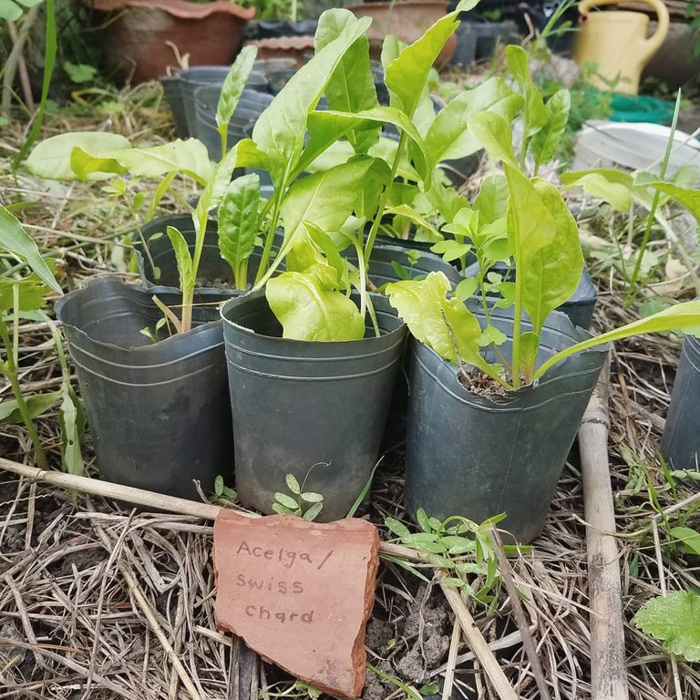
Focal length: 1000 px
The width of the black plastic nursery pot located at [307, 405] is 8.3 centimeters.
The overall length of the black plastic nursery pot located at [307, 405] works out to 12.6 centimeters.
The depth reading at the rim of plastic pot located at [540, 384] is 48.9 centimeters.
